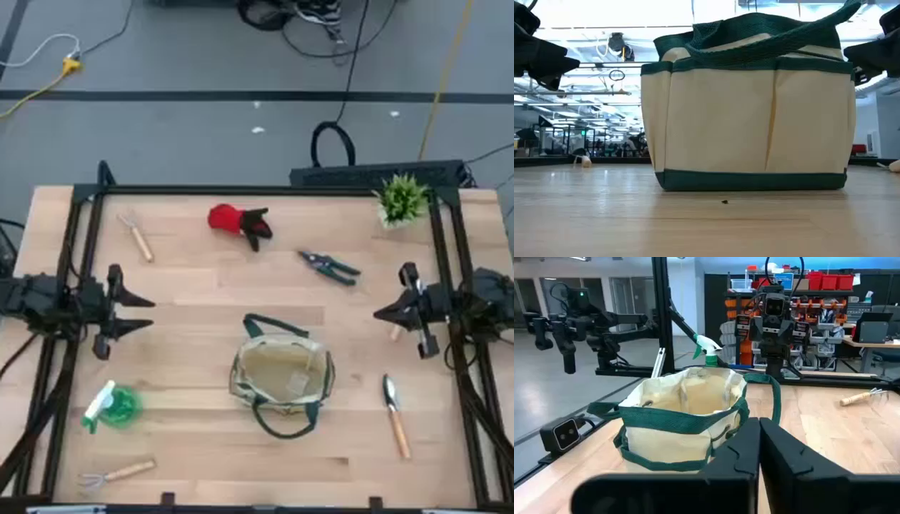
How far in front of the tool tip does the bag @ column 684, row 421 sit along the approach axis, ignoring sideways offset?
Approximately 9.7 cm.

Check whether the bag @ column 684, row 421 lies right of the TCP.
No.

